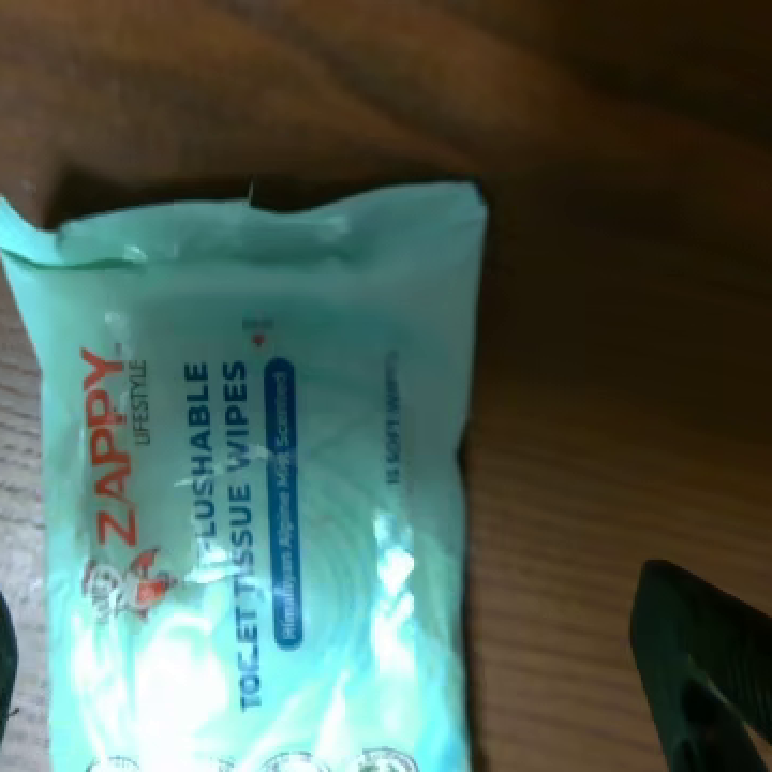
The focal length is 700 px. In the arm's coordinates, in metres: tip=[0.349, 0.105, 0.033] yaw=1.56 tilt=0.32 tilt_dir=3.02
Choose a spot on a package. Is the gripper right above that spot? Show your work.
Package: at (251, 333)
Going straight down, the gripper lands at: (301, 603)
Offset right in the image ≈ -0.007 m
Offset up in the image ≈ 0.041 m
Image right, in the arm's axes = (cos(yaw), sin(yaw)) = (cos(1.56), sin(1.56)) = (0.011, 1.000)
Image up, in the arm's axes = (-sin(yaw), cos(yaw)) = (-1.000, 0.011)
Move = offset right × image right + offset up × image up = -0.007 × (0.011, 1.000) + 0.041 × (-1.000, 0.011) = (-0.041, -0.007) m
Goal = tip + move = (0.349, 0.105) + (-0.041, -0.007) = (0.308, 0.098) m
Distance to move = √((-0.041)² + (-0.007)²) = 0.042 m
Lined up (within 0.02 m)? 0.042 ≥ 0.02, so no
